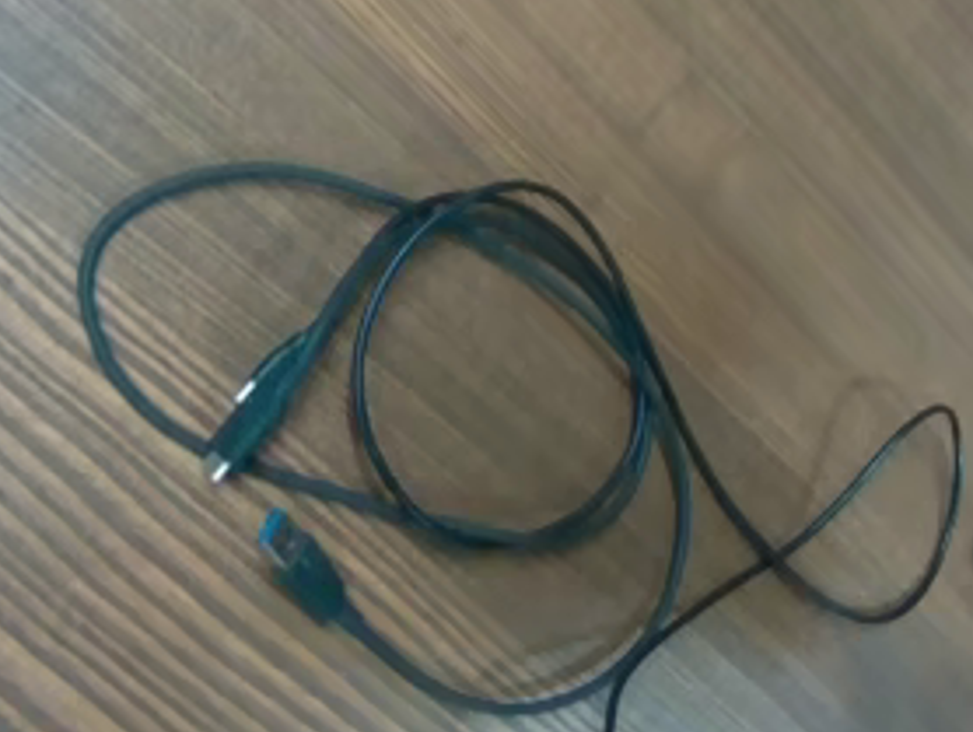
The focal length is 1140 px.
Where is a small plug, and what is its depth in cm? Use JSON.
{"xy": [309, 579], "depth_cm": 34.1}
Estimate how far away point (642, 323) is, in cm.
42.4
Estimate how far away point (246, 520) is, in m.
0.34
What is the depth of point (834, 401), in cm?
47.2
